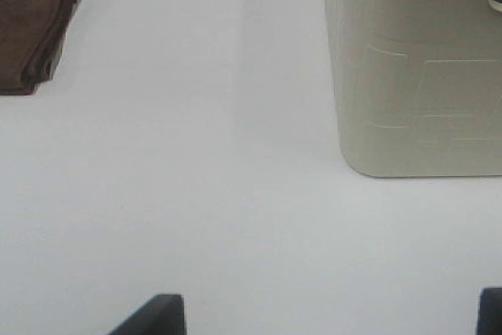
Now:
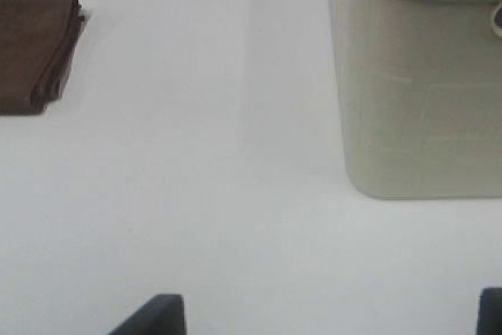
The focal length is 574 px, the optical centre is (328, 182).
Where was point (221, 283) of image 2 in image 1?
[216, 263]
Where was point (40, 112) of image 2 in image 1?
[31, 92]
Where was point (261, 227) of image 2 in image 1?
[256, 207]
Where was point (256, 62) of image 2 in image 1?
[250, 44]
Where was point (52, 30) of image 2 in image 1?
[43, 11]
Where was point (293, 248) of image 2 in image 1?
[287, 228]
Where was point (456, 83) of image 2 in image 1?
[452, 59]
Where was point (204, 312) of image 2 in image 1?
[198, 291]
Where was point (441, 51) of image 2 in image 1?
[437, 25]
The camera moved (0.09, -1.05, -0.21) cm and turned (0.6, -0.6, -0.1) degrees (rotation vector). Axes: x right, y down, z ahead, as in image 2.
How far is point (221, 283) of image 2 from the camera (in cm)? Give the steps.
Match in image 1: (216, 263)
Lens distortion: small
Corrected for the turn = (216, 263) rotated by (-0.6, 0.6, 0.1) degrees = (222, 269)
Parallax in y = 269 - 283 = -14 px
Pixels from centre = 269 - 182 = 87 px
Depth = (focal length * move down - pixels from centre * move ahead) / parallax = (574 * (-1.05) - 87 * (-0.21)) / (-14) = (-602.7 - (-18.27)) / (-14) = -584.43 / (-14) = 41.7 cm
